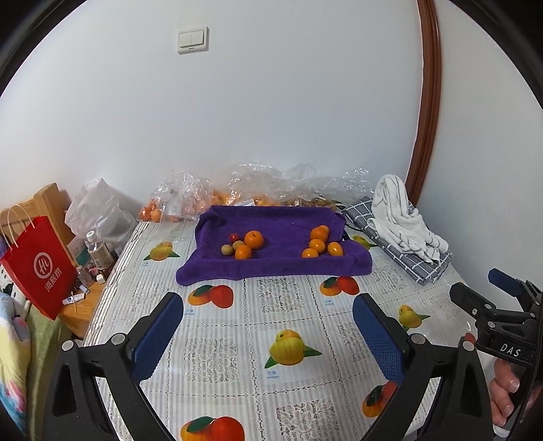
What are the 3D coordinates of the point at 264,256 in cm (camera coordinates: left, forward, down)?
(0.8, 44.1, 4.5)

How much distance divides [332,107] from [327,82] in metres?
0.084

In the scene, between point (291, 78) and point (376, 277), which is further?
point (291, 78)

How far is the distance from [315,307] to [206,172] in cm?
50.2

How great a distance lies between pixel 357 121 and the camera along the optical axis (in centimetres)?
55.3

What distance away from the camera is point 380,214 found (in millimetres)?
534

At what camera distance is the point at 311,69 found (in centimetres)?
45.1

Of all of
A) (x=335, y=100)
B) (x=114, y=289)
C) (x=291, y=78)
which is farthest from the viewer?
(x=335, y=100)

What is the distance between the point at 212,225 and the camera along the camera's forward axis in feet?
1.607

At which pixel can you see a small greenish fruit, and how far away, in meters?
[226, 250], 0.428 meters

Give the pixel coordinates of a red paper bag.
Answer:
[40, 268]

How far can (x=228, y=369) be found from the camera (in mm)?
246

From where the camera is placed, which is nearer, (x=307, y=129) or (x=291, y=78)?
(x=291, y=78)

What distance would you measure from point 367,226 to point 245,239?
0.322 metres

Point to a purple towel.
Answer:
(271, 268)

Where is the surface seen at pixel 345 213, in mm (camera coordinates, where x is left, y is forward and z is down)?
(-232, 594, -64)

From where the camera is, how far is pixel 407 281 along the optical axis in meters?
0.390

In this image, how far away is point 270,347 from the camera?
28.0cm

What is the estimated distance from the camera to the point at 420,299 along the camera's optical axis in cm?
34.8

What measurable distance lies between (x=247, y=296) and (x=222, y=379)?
0.522ft
